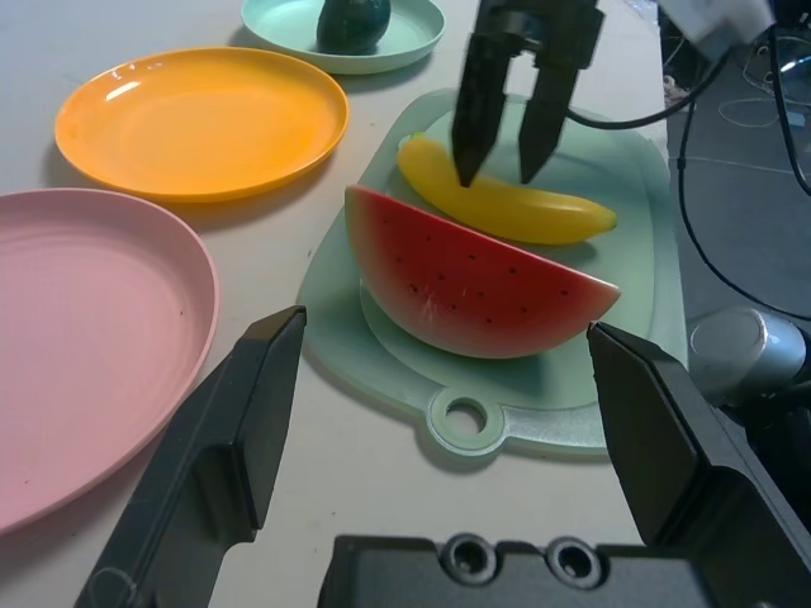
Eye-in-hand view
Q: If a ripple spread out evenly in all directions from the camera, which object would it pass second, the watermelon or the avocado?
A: the avocado
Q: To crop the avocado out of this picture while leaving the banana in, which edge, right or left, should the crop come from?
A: left
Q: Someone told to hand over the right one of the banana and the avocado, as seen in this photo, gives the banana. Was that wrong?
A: no
